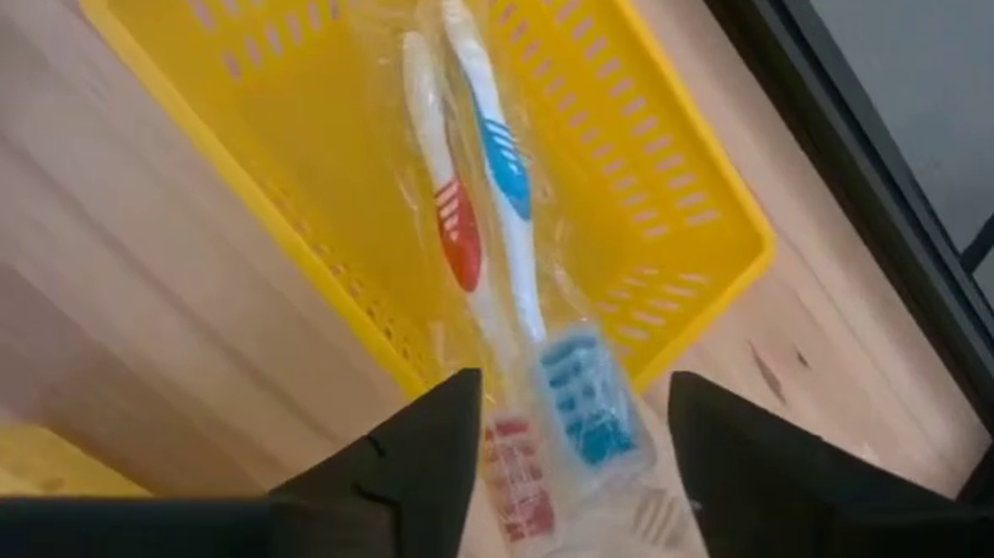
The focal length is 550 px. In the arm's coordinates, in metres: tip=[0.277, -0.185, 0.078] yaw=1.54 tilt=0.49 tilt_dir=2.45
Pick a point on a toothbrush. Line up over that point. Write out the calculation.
Toothbrush: pixel (514, 472)
Where the gripper would land: (543, 373)
Gap right in the image ≈ -0.008 m
Gap up in the image ≈ -0.022 m
Image right, in the arm's axes = (cos(yaw), sin(yaw)) = (cos(1.54), sin(1.54)) = (0.031, 1.000)
Image up, in the arm's axes = (-sin(yaw), cos(yaw)) = (-1.000, 0.031)
Move = gap right × image right + gap up × image up = -0.008 × (0.031, 1.000) + (-0.022) × (-1.000, 0.031) = (0.022, -0.009) m
Target = tip + move = (0.277, -0.185) + (0.022, -0.009) = (0.299, -0.194) m
Distance to move = √(0.022² + (-0.009)²) = 0.024 m
Already lined up (within 0.02 m)? 0.024 ≥ 0.02, so no
